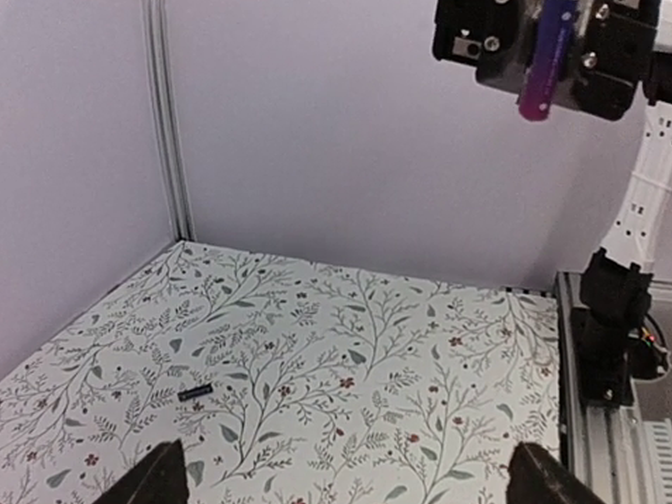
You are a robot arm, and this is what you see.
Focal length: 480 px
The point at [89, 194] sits 0.722 m from the camera.
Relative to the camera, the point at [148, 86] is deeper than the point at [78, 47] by 0.179 m.
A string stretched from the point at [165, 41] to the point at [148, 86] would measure 0.091 m.
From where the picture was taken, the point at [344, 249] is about 0.875 m away.
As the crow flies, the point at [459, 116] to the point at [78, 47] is 0.611 m.
